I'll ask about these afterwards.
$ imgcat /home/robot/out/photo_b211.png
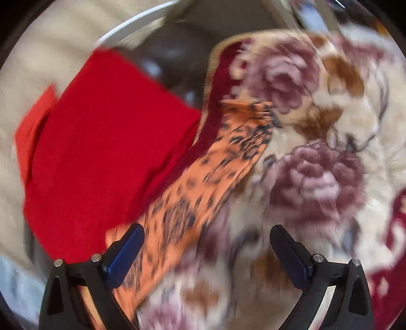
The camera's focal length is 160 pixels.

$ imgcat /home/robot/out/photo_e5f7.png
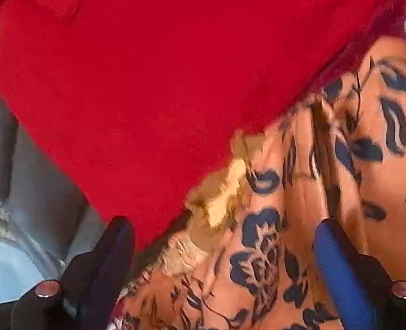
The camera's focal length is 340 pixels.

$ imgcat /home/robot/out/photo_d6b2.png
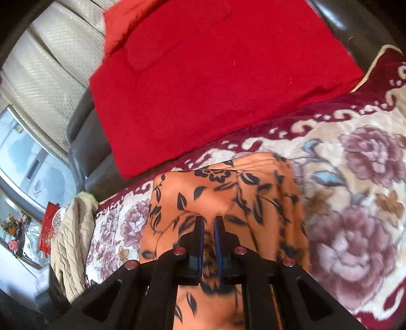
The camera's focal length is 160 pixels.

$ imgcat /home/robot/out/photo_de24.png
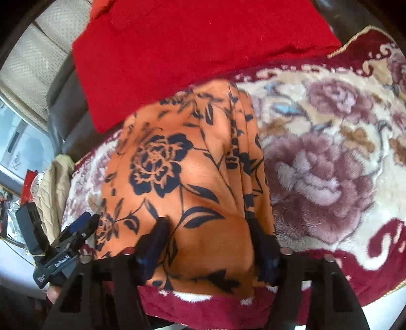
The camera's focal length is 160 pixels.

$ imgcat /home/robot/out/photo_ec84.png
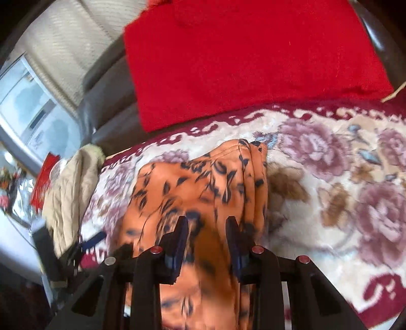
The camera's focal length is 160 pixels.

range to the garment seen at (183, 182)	21 cm
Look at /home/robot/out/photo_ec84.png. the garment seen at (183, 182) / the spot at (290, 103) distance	31 cm
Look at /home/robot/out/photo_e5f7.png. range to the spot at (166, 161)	46 cm
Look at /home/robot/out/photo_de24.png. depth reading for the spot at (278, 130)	18 cm
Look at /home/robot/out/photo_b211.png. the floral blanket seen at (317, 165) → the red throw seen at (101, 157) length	52 cm
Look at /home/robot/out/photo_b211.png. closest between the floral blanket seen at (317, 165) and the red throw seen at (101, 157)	the floral blanket
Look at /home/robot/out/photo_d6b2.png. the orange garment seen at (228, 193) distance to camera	17 cm
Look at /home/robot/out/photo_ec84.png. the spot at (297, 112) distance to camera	27 cm
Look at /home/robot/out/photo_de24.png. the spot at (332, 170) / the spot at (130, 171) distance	23 cm
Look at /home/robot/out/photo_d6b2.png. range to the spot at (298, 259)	12 cm
